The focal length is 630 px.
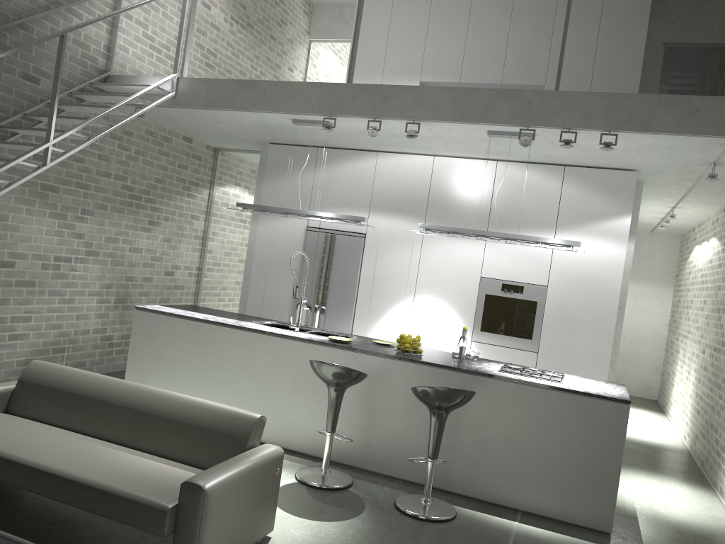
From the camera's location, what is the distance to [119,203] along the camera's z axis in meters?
7.15

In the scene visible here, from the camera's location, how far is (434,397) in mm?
4293

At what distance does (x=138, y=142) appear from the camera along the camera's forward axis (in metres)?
7.30

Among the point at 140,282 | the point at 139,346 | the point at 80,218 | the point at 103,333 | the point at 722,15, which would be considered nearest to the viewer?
the point at 139,346

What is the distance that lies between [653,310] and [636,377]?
1251 millimetres

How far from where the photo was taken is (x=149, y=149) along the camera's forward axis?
7.50 m

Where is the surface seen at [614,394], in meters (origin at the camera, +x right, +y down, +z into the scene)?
(1.86, 0.91, 4.64)

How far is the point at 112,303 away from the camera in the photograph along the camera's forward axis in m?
7.27

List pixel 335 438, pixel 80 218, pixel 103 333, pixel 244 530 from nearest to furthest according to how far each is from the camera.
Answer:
pixel 244 530, pixel 335 438, pixel 80 218, pixel 103 333

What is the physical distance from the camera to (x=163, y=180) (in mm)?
7797

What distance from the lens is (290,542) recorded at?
3.69 metres

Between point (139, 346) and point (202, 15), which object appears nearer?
point (139, 346)

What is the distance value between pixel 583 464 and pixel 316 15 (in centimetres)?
887

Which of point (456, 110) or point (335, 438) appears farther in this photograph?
point (456, 110)

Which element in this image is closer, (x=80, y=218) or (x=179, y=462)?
(x=179, y=462)

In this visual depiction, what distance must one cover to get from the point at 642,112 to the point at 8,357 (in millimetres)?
6067

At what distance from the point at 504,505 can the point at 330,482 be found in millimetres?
1333

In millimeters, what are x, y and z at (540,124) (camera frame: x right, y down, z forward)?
(1462, -1212, 5153)

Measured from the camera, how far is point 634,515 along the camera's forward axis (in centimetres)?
500

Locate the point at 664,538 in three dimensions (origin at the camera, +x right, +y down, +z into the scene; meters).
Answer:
(2.21, 1.95, 4.59)

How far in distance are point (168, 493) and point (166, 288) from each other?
535 centimetres

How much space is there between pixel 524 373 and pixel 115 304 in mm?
4774

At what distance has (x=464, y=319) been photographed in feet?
22.4
